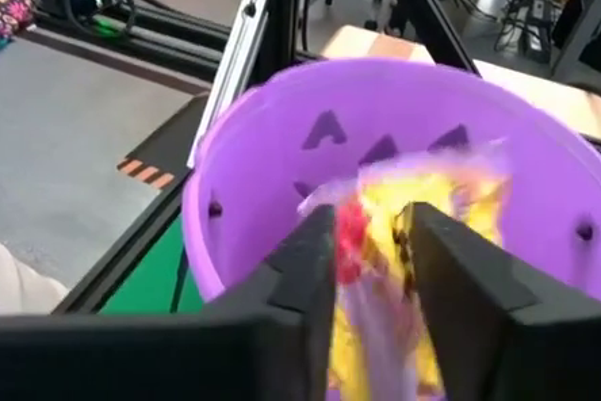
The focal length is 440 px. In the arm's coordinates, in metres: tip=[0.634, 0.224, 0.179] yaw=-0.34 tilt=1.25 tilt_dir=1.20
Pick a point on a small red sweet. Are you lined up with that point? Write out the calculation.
Small red sweet: pixel (351, 218)
Going straight down, the gripper lands at: (365, 244)
Gap right in the image ≈ -0.004 m
Gap up in the image ≈ 0.008 m
Image right, in the arm's axes = (cos(yaw), sin(yaw)) = (cos(-0.34), sin(-0.34)) = (0.943, -0.333)
Image up, in the arm's axes = (-sin(yaw), cos(yaw)) = (0.333, 0.943)
Move = gap right × image right + gap up × image up = -0.004 × (0.943, -0.333) + 0.008 × (0.333, 0.943) = (-0.001, 0.009) m
New position = tip + move = (0.634, 0.224) + (-0.001, 0.009) = (0.633, 0.233) m
Length of the move = √((-0.001)² + 0.009²) = 0.009 m
Lined up (within 0.02 m)? 0.009 < 0.02, so yes
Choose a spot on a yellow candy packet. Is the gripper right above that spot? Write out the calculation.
Yellow candy packet: pixel (372, 324)
Going straight down, the gripper lands at: (365, 244)
Gap right in the image ≈ 0.003 m
Gap up in the image ≈ -0.013 m
Image right, in the arm's axes = (cos(yaw), sin(yaw)) = (cos(-0.34), sin(-0.34)) = (0.943, -0.333)
Image up, in the arm's axes = (-sin(yaw), cos(yaw)) = (0.333, 0.943)
Move = gap right × image right + gap up × image up = 0.003 × (0.943, -0.333) + (-0.013) × (0.333, 0.943) = (-0.002, -0.013) m
New position = tip + move = (0.634, 0.224) + (-0.002, -0.013) = (0.632, 0.211) m
Length of the move = √((-0.002)² + (-0.013)²) = 0.013 m
Lined up (within 0.02 m)? 0.013 < 0.02, so yes
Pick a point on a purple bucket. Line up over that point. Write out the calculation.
Purple bucket: pixel (339, 114)
Going straight down, the gripper lands at: (365, 244)
Gap right in the image ≈ 0.000 m
Gap up in the image ≈ 0.131 m
Image right, in the arm's axes = (cos(yaw), sin(yaw)) = (cos(-0.34), sin(-0.34)) = (0.943, -0.333)
Image up, in the arm's axes = (-sin(yaw), cos(yaw)) = (0.333, 0.943)
Move = gap right × image right + gap up × image up = 0.000 × (0.943, -0.333) + 0.131 × (0.333, 0.943) = (0.044, 0.124) m
New position = tip + move = (0.634, 0.224) + (0.044, 0.124) = (0.678, 0.348) m
Length of the move = √(0.044² + 0.124²) = 0.132 m
Lined up before moving (within 0.02 m)? 0.132 ≥ 0.02, so no
